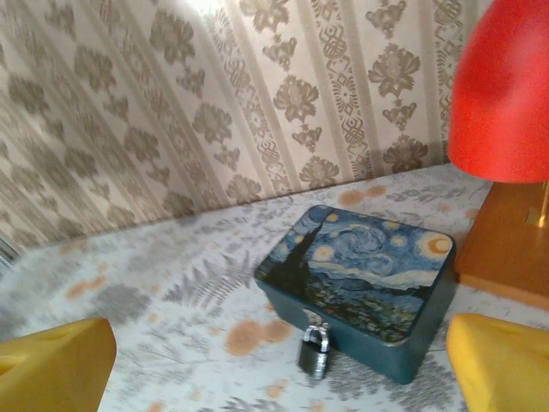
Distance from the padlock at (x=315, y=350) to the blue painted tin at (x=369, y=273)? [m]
Approx. 0.092 m
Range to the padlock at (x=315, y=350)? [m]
Approx. 0.323 m
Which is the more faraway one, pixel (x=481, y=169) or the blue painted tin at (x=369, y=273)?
The blue painted tin at (x=369, y=273)
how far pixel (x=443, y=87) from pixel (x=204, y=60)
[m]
Approx. 0.340 m
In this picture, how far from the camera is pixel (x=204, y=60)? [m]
Approx. 0.480 m
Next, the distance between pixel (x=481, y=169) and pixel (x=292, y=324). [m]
Approx. 0.262 m
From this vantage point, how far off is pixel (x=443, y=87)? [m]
Approx. 0.466 m
